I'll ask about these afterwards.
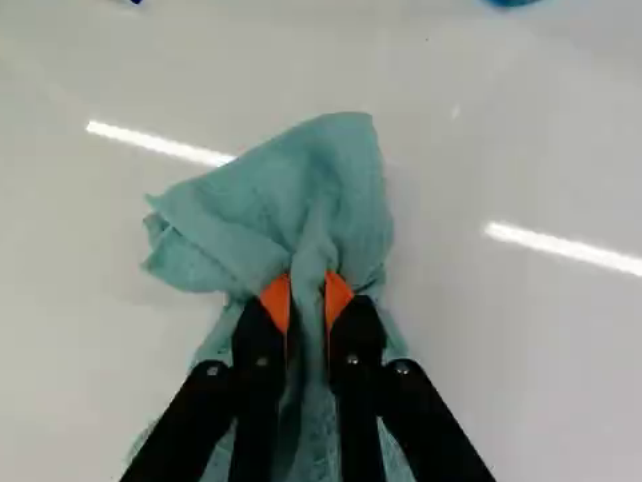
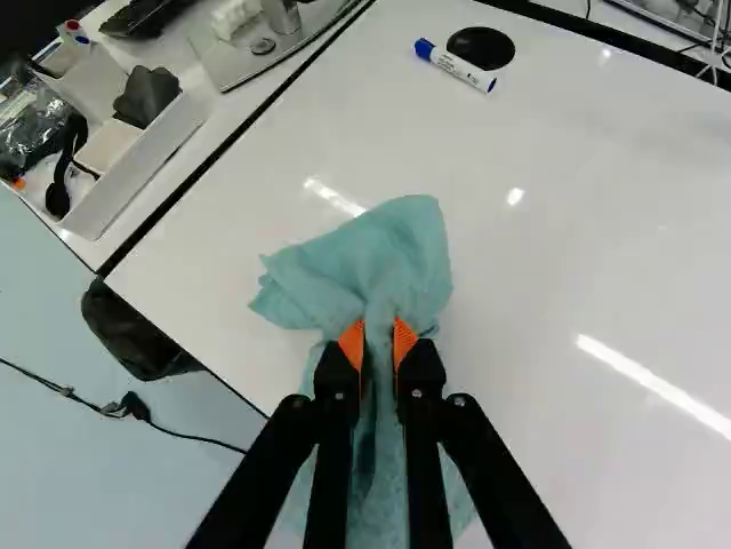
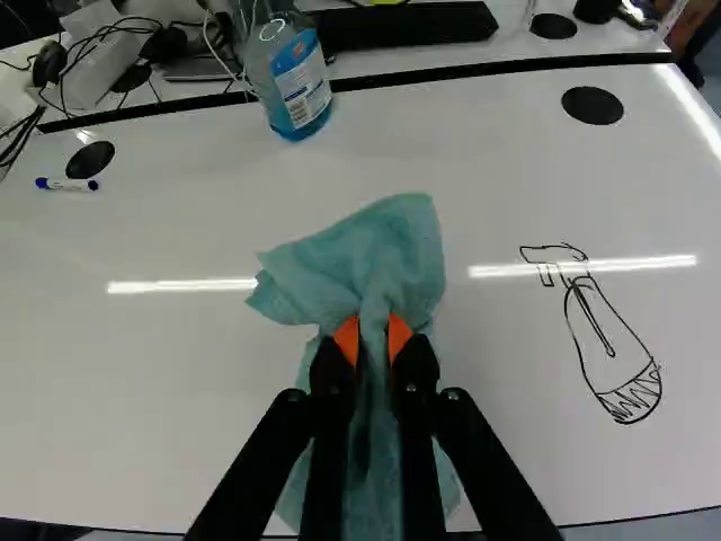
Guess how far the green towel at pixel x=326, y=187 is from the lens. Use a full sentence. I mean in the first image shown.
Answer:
The estimated depth of the green towel at pixel x=326, y=187 from the camera is 17.2 cm.
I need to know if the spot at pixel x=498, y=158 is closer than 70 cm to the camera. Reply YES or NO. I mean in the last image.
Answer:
YES
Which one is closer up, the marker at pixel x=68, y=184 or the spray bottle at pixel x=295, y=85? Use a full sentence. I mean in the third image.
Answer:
For the marker at pixel x=68, y=184 versus the spray bottle at pixel x=295, y=85, closer to the camera is the spray bottle.
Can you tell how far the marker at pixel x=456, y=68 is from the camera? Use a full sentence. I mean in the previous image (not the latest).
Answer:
The camera sees the marker at pixel x=456, y=68 at a depth of 33.4 cm.
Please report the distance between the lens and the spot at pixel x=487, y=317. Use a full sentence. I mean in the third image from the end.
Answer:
The image puts the spot at pixel x=487, y=317 at a depth of 20.8 cm.
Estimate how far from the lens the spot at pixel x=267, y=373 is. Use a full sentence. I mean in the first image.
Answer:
In camera coordinates, the spot at pixel x=267, y=373 has a depth of 11.7 cm.
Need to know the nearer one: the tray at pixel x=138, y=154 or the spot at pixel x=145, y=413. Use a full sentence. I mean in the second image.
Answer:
In the comparison between the tray at pixel x=138, y=154 and the spot at pixel x=145, y=413, the closer to the camera is the tray at pixel x=138, y=154.
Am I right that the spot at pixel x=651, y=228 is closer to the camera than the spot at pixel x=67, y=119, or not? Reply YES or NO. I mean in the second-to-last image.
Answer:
YES
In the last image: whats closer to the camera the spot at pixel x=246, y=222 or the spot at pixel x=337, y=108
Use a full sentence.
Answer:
Between the spot at pixel x=246, y=222 and the spot at pixel x=337, y=108, the one that comes first in depth is the spot at pixel x=246, y=222.
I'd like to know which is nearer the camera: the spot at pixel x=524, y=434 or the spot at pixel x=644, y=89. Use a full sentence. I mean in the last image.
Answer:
Looking at the spot at pixel x=524, y=434 and the spot at pixel x=644, y=89, the camera sits closer to the spot at pixel x=524, y=434.
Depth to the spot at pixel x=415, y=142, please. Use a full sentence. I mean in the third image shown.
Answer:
The spot at pixel x=415, y=142 sits 40.3 cm from the camera.
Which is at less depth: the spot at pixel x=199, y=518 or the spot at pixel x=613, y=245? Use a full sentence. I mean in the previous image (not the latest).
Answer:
Of the spot at pixel x=199, y=518 and the spot at pixel x=613, y=245, the camera is closer to the spot at pixel x=613, y=245.
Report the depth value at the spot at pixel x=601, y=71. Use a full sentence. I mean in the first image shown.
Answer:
Seen from the camera, the spot at pixel x=601, y=71 lies at a depth of 25.3 cm.
